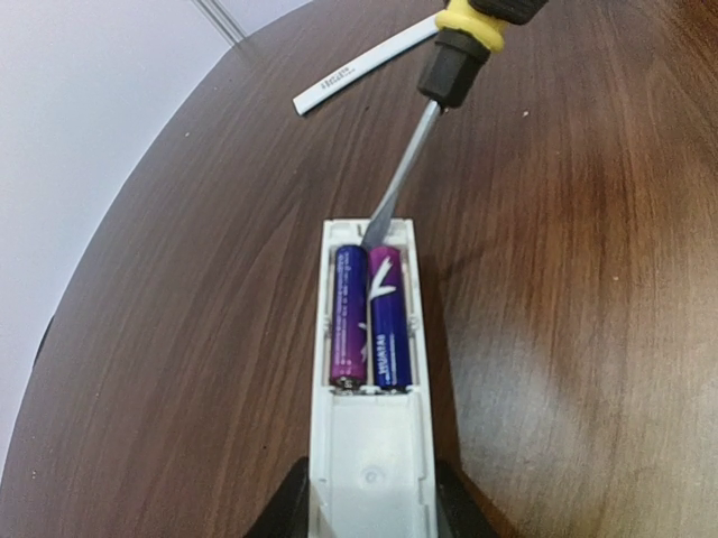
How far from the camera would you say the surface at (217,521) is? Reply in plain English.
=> Roughly 120 millimetres from the viewpoint.
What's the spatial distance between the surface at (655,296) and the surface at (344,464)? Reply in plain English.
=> About 96 millimetres, straight-line.
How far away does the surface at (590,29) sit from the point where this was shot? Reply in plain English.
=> 155 millimetres, roughly.
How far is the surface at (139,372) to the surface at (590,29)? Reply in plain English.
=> roughly 333 millimetres
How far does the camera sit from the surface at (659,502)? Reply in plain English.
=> I'd estimate 63 millimetres.
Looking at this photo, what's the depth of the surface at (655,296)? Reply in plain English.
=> Depth: 87 millimetres.
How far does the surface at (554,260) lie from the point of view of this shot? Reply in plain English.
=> Roughly 110 millimetres.
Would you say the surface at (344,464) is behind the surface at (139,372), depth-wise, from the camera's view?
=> no
